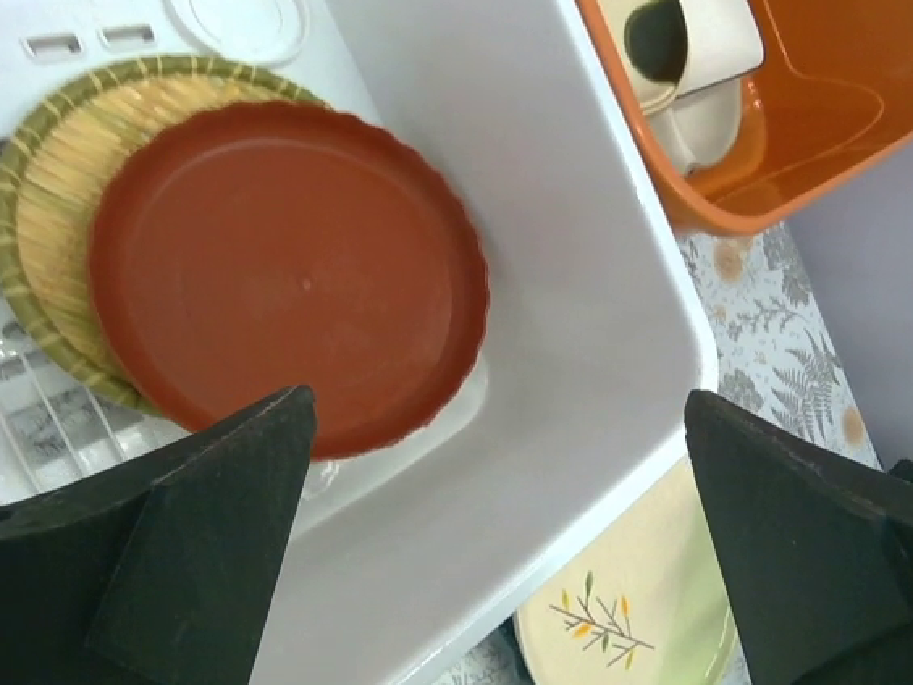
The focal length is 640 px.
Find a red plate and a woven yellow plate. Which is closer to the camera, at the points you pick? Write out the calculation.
Red plate: pixel (278, 246), depth ≈ 29.5 cm
Woven yellow plate: pixel (58, 162), depth ≈ 26.2 cm
Comparison: 26.2 < 29.5
Answer: woven yellow plate
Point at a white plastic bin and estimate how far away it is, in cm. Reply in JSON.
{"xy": [446, 36], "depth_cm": 30.4}
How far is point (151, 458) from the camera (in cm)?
9.8
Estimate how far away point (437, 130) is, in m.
0.333
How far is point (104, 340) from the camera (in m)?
0.256
